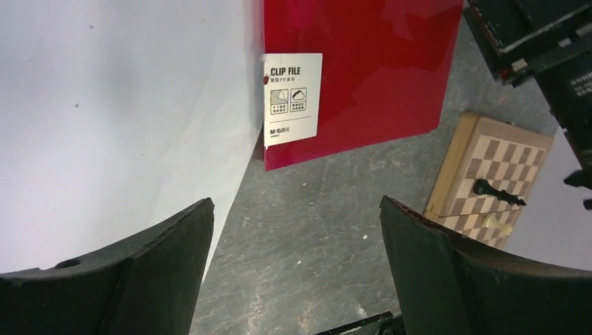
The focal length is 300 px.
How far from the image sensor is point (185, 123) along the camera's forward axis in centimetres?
21.6

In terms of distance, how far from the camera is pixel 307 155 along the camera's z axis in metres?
0.29

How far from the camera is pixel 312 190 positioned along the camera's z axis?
308 millimetres

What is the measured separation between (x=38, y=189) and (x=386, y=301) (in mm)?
463

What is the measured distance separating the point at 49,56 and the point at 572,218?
32.92 inches

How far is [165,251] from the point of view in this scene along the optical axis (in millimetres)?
95

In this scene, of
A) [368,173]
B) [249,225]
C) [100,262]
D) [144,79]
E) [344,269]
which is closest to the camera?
[100,262]

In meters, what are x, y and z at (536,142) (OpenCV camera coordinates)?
(0.398, -0.044, 0.507)

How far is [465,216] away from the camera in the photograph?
0.46m

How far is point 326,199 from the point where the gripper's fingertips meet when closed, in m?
0.18

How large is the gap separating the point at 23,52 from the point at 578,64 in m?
0.37

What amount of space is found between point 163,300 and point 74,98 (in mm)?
148

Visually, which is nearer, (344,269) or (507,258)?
(507,258)

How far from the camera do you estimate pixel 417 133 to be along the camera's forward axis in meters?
0.36

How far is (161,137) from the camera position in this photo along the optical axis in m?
0.21

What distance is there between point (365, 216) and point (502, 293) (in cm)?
31.3

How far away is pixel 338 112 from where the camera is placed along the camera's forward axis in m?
0.29

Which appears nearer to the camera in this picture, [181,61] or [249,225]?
[181,61]

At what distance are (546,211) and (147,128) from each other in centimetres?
77.6

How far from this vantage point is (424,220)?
112mm

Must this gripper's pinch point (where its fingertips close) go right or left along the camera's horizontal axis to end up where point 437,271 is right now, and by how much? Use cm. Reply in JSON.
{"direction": "right", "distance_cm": 4.3}

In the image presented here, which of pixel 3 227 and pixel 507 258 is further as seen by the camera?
pixel 3 227

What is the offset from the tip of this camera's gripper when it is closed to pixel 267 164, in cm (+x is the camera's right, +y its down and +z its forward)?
(-2.8, -2.2, 11.4)

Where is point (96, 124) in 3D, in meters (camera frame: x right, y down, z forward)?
(-0.128, -0.028, 0.187)

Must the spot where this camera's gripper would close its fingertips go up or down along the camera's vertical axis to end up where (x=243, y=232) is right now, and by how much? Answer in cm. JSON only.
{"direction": "down", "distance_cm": 4.1}

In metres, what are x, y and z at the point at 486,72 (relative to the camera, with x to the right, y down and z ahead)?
(0.245, -0.127, 0.396)

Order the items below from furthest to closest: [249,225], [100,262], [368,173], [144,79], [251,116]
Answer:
[368,173]
[249,225]
[251,116]
[144,79]
[100,262]
